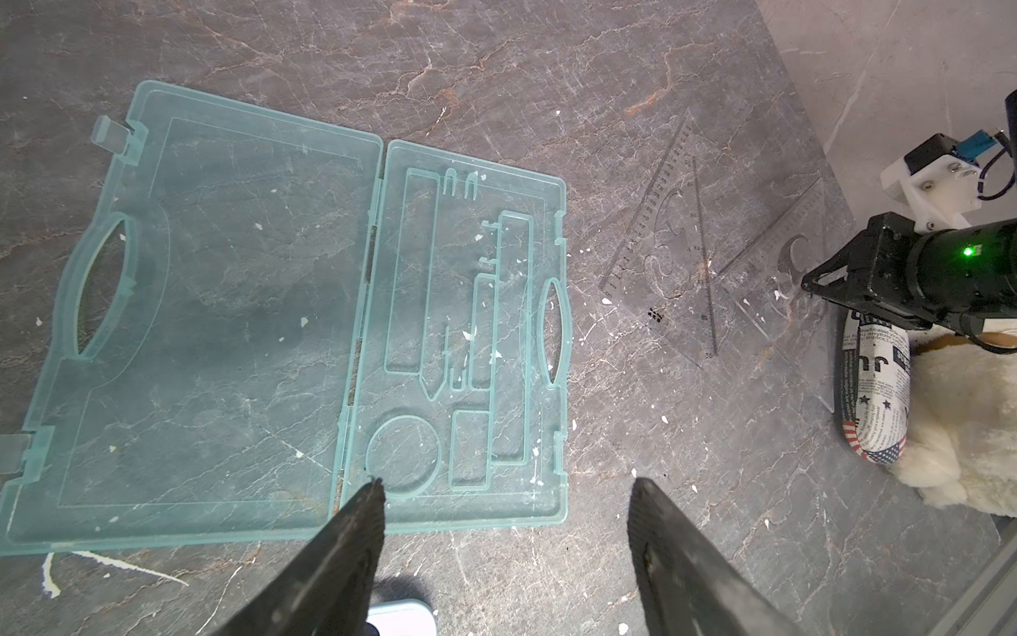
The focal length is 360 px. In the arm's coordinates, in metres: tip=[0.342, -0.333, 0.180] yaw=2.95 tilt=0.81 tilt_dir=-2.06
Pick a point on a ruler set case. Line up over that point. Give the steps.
Ruler set case: pixel (220, 308)
Spot straight below the gripper: (438, 456)
Gap right in the picture ≈ -0.143 m
Gap up in the picture ≈ 0.086 m
Picture right, in the arm's axes = (cos(yaw), sin(yaw)) = (cos(2.95), sin(2.95)) = (-0.982, 0.190)
Picture up, in the arm's axes = (-sin(yaw), cos(yaw)) = (-0.190, -0.982)
Move = gap right × picture right + gap up × picture up = -0.143 × (-0.982, 0.190) + 0.086 × (-0.190, -0.982) = (0.124, -0.112) m
New position = tip + move = (0.342, -0.333) + (0.124, -0.112) = (0.466, -0.445) m
Length of the move = √(0.124² + (-0.112)²) = 0.167 m
Lined up before the move (within 0.02 m)? 0.167 ≥ 0.02, so no
